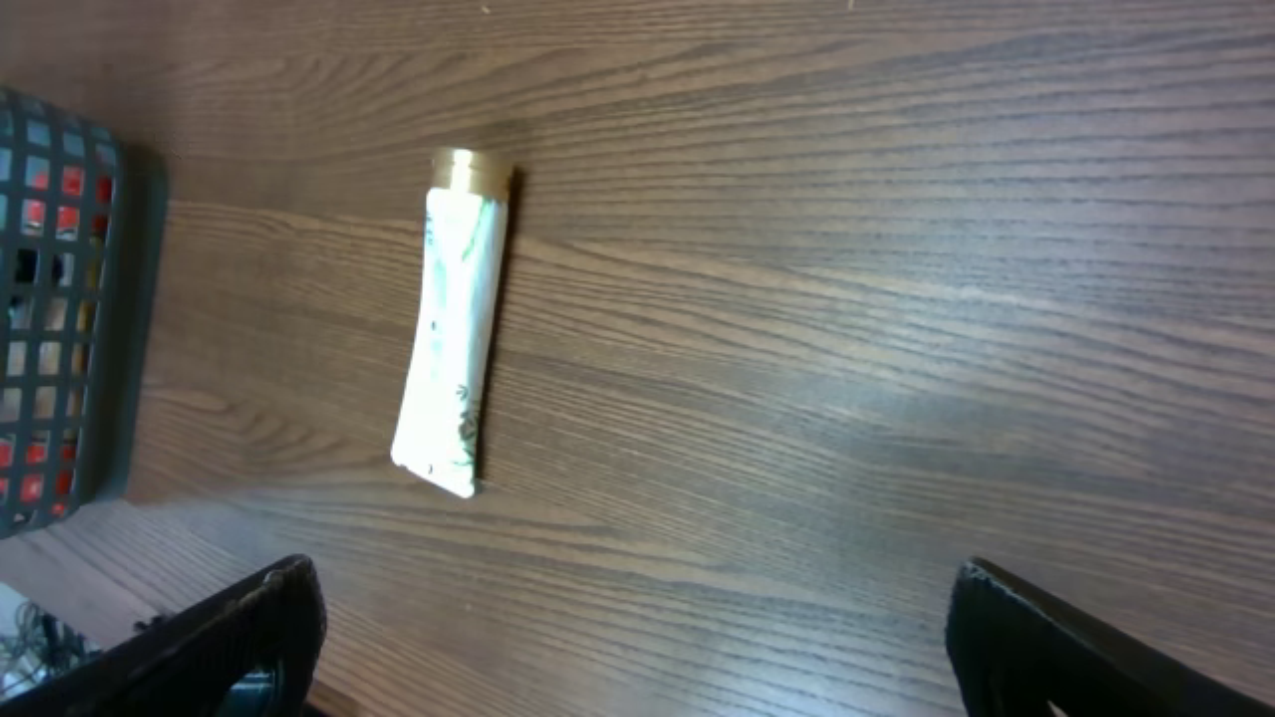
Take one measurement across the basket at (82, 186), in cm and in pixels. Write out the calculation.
True span ≈ 33.0 cm
Edge pixels: (82, 118), (82, 504)
Apparent span = 504 − 118 = 386 px
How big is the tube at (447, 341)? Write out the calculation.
True span ≈ 21.1 cm
Edge pixels: (431, 481), (470, 152)
Apparent span = √((470 − 431)² + (481 − 152)²) = 331 px
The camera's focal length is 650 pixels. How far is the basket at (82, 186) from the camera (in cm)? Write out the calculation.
Distance from the camera = focal length × true span ÷ apparent span = 650 × 33.0 ÷ 386 = 55.6 cm
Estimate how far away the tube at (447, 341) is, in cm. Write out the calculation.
Distance from the camera = focal length × true span ÷ apparent span = 650 × 21.1 ÷ 331 = 41.4 cm
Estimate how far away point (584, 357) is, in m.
0.393
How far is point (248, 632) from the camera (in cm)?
7.7
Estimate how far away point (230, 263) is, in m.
0.539
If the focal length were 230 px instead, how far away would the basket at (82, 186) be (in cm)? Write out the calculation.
Distance from the camera = focal length × true span ÷ apparent span = 230 × 33.0 ÷ 386 = 19.7 cm
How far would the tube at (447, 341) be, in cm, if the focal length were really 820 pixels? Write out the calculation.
Distance from the camera = focal length × true span ÷ apparent span = 820 × 21.1 ÷ 331 = 52.3 cm
